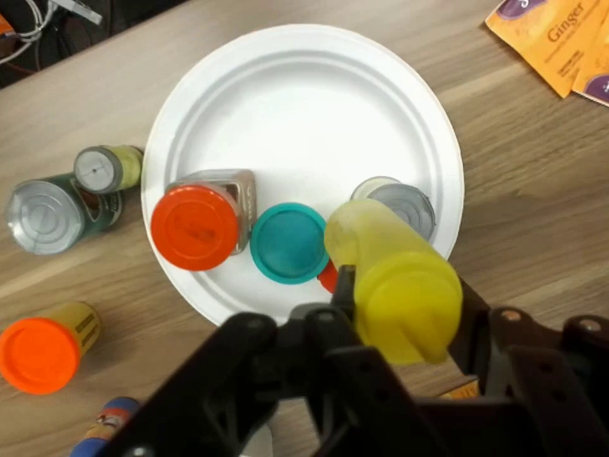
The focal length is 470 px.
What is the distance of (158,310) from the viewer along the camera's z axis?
0.352 m

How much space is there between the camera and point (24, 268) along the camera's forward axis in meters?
0.346

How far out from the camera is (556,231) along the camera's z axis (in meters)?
0.338

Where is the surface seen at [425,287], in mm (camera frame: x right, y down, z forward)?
(35, 17, 132)

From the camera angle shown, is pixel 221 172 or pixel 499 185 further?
pixel 499 185

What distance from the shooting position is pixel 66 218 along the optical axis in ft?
0.896

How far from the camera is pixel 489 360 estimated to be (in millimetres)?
129

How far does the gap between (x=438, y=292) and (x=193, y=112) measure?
0.740 feet

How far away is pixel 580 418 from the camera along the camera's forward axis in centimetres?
8.0

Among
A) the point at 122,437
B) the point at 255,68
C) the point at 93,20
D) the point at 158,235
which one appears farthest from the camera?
the point at 93,20

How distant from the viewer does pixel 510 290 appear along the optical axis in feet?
1.141

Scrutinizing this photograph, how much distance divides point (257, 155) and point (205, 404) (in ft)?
0.820

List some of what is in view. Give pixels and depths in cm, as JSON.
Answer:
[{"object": "dark green can", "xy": [61, 212], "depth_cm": 27.2}, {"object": "counter", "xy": [568, 209], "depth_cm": 33.5}, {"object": "teal-lidded jar", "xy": [289, 242], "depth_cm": 28.7}, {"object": "red-lidded jar", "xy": [203, 221], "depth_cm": 22.7}, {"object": "silver-topped can", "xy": [401, 200], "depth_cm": 26.9}, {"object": "white plate", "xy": [309, 107], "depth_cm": 31.9}]

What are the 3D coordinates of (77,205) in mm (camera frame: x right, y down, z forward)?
(-132, -13, 273)

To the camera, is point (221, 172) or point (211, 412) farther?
point (221, 172)

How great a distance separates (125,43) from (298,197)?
15.5 cm

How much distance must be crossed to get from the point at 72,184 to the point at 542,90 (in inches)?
12.32

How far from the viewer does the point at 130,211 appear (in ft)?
1.107
